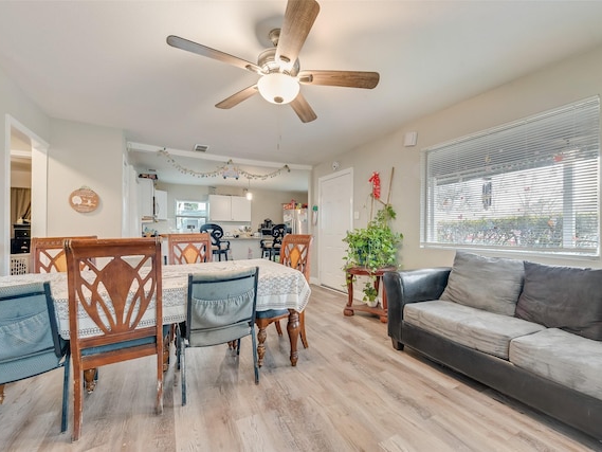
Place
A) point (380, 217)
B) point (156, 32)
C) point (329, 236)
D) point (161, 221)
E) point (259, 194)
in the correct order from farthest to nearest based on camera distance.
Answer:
point (259, 194) → point (161, 221) → point (329, 236) → point (380, 217) → point (156, 32)

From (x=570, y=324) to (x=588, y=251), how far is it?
0.63 m

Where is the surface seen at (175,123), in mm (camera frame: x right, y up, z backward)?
(-1545, 1265, -3381)

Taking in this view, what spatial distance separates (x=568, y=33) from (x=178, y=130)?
12.8 ft

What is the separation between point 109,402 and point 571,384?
2669 millimetres

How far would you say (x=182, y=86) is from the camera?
253cm

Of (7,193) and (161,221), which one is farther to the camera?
(161,221)

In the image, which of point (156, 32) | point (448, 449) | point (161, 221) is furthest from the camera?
point (161, 221)

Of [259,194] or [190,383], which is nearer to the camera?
[190,383]

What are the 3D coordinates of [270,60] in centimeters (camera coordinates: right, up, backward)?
(-21, 112, -184)

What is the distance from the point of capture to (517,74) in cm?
229

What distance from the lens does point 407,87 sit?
2.50 m

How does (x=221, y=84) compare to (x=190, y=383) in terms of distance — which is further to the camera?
(x=221, y=84)

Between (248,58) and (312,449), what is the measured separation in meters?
2.59

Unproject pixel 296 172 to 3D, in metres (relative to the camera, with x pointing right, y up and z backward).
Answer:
(-0.09, 1.24, -6.22)

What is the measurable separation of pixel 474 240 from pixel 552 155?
0.97 m

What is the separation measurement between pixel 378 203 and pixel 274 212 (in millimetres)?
5633

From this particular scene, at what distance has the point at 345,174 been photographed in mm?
4633

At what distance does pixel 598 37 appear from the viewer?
6.01 ft

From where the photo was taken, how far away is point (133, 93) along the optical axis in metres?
2.67

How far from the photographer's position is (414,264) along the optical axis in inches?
131

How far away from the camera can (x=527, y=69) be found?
87.1 inches

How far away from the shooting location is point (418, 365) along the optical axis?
7.14 ft
